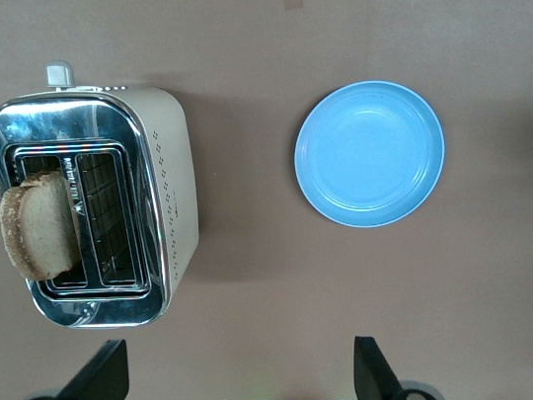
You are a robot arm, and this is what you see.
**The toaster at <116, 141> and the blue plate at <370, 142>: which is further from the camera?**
blue plate

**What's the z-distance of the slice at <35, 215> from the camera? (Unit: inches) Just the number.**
13.6

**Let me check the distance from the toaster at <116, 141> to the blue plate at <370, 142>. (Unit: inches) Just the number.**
12.9

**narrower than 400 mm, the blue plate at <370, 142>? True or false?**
true

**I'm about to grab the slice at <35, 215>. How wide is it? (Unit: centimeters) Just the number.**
6.9

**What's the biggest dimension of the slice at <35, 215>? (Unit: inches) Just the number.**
3.8

